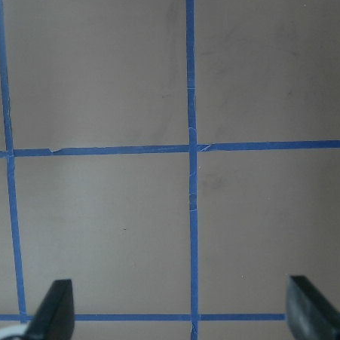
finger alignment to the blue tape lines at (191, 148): right by 40 mm, up by 39 mm
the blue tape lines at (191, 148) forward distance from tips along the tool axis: 304 mm
